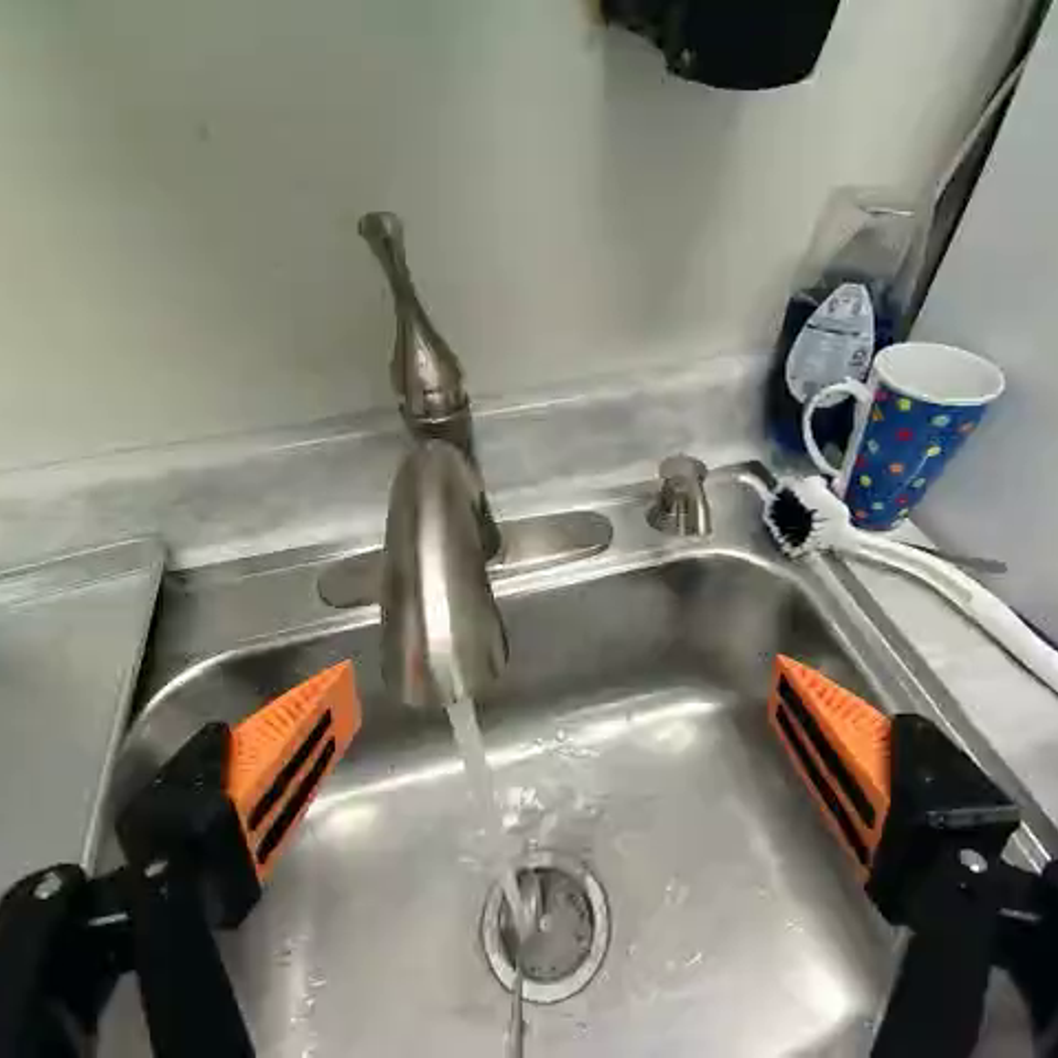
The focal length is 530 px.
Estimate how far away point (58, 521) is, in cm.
42.9
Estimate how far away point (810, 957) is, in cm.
43.3
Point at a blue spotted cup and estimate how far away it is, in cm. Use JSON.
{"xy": [922, 402], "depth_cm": 37.4}
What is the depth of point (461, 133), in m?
0.338
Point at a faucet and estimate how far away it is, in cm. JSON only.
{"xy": [441, 627], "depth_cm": 20.2}
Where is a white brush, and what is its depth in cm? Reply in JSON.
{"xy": [805, 516], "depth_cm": 43.3}
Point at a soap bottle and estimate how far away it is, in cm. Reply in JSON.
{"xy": [843, 314], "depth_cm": 41.5}
